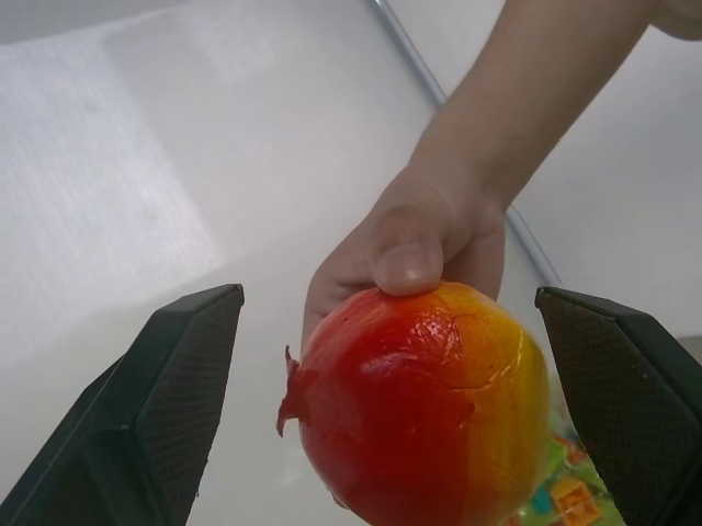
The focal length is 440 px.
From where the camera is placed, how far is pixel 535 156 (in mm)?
223

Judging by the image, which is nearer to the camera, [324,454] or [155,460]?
[155,460]

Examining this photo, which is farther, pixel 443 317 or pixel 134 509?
pixel 443 317

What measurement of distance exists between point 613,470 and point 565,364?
0.021 meters

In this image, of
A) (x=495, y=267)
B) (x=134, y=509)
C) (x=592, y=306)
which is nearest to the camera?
(x=134, y=509)

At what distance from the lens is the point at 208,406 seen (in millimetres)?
81

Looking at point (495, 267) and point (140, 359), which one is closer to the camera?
point (140, 359)

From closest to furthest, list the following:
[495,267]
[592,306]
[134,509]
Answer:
[134,509]
[592,306]
[495,267]

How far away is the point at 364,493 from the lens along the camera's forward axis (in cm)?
8.9

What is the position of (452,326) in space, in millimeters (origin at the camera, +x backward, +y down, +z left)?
(-94, 14, -22)

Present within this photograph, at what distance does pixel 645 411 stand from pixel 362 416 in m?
0.051

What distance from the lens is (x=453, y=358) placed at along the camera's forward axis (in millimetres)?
89

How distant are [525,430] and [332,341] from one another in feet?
0.152

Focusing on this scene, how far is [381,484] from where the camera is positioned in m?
0.087

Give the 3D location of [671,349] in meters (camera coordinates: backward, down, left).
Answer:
(-0.070, 0.014, -0.053)

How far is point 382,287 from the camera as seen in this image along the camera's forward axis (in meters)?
0.117

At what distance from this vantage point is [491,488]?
0.280 feet

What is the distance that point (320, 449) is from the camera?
9.7 centimetres

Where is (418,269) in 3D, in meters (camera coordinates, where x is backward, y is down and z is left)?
(-0.114, 0.001, -0.018)

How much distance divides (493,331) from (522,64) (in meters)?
0.167

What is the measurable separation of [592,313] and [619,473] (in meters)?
0.028

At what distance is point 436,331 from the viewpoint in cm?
9.3
